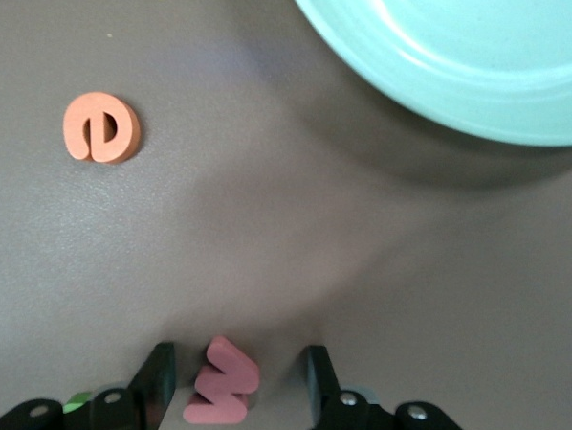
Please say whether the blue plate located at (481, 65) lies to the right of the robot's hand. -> yes
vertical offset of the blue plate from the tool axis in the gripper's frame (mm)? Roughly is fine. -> up 121
